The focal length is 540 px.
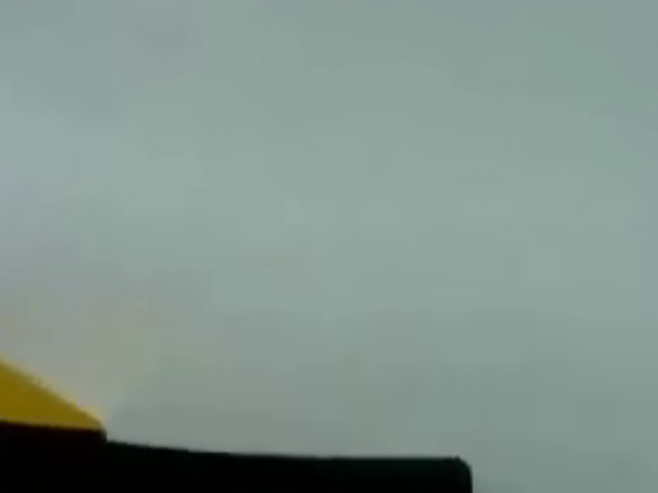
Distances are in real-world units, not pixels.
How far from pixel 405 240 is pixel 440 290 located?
0.79 inches

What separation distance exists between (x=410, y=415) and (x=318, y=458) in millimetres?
30

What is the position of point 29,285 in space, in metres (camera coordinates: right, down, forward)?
(-0.115, 0.015, 0.184)

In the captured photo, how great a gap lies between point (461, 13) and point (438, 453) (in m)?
0.170

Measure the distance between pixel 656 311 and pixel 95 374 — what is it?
7.19 inches

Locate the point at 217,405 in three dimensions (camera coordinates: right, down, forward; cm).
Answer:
(-3.3, 4.8, 15.5)

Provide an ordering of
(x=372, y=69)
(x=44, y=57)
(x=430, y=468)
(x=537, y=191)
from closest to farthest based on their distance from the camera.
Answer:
(x=430, y=468), (x=537, y=191), (x=372, y=69), (x=44, y=57)

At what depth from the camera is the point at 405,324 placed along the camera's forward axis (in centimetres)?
15.7

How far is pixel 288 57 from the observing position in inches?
8.28

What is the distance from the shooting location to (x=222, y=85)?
8.25 inches

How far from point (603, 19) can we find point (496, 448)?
17.9cm

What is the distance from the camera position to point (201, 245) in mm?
179

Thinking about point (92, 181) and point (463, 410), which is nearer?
point (463, 410)

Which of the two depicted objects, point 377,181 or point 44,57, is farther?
point 44,57

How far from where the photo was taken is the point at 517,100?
0.604ft

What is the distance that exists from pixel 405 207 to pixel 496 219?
3.0 centimetres

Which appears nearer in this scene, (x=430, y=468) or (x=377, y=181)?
(x=430, y=468)

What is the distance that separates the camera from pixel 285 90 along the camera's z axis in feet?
0.666

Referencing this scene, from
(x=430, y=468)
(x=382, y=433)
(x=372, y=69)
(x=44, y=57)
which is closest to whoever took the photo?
(x=430, y=468)

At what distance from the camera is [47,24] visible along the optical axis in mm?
260

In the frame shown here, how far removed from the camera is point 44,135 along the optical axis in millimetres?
218

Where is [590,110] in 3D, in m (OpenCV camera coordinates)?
(0.097, -0.050, 0.177)

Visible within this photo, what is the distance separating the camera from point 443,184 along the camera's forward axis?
0.572 feet
